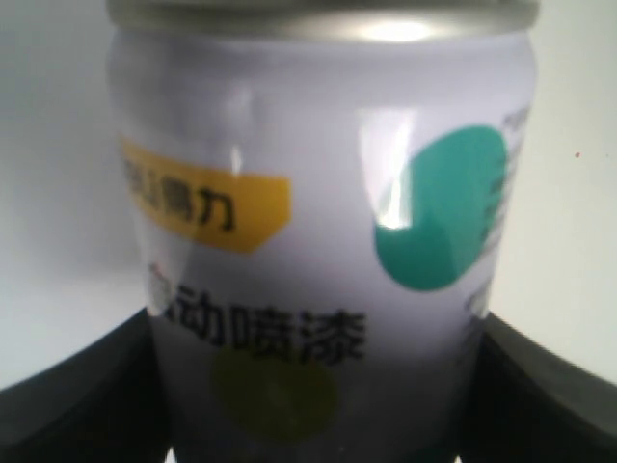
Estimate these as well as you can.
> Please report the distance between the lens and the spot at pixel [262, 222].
64 mm.
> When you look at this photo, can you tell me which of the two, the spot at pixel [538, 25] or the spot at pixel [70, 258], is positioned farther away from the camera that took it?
The spot at pixel [538, 25].
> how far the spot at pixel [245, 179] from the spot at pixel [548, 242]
283 mm.
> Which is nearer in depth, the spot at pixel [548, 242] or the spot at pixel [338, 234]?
The spot at pixel [338, 234].
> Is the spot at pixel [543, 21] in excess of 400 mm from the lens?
Nope.
